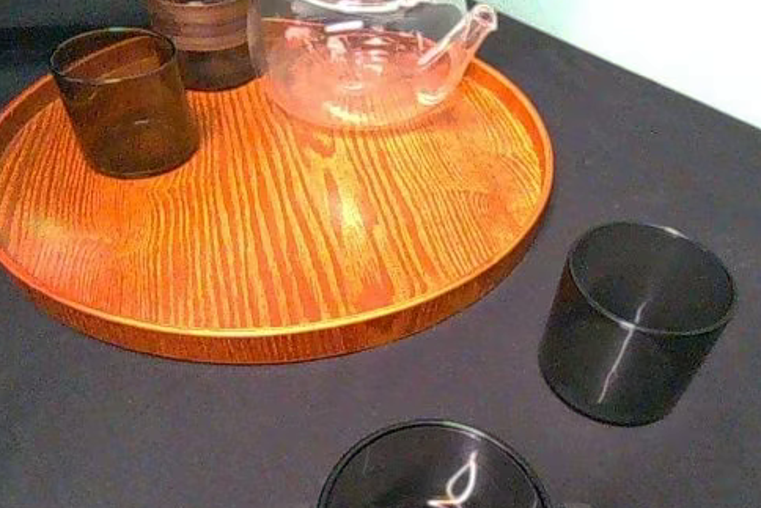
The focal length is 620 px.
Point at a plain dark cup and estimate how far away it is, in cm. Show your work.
Position in the image: (643, 299)
Edges: (577, 410), (680, 233)
Size in the image = sqrt((680 - 577)^2 + (410 - 233)^2) = 205 px
True size ≈ 8.7 cm
Distance from the camera = focal length * true size / size in the image = 620 * 8.7 / 205 = 26.3 cm
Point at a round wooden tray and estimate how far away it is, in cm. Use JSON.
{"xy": [297, 241], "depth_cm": 32.4}
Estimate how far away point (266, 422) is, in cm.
25.3
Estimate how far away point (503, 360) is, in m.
0.281
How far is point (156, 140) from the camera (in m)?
0.343
